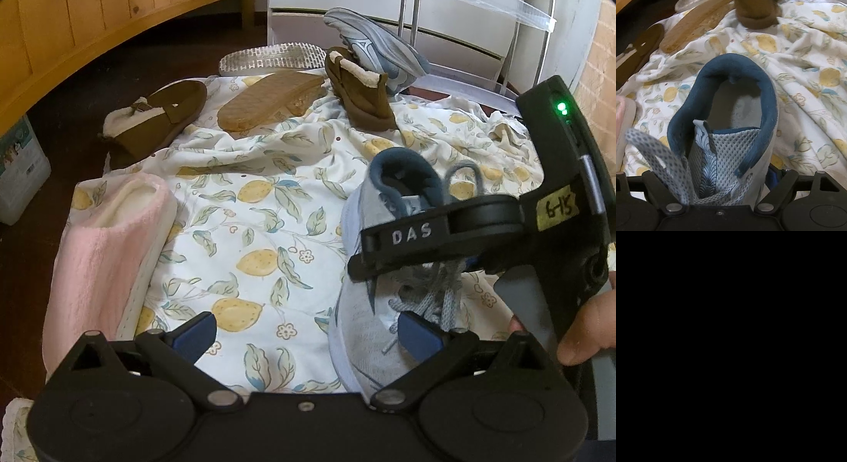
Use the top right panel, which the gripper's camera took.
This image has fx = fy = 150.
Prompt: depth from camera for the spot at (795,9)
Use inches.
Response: 10.4 inches

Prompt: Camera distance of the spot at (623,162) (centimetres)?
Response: 24.6 centimetres

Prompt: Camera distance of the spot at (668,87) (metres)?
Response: 0.275 metres

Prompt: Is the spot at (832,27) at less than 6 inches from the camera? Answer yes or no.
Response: no

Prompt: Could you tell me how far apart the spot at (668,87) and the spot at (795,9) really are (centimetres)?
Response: 32.2 centimetres

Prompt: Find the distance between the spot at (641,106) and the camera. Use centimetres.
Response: 28.8 centimetres

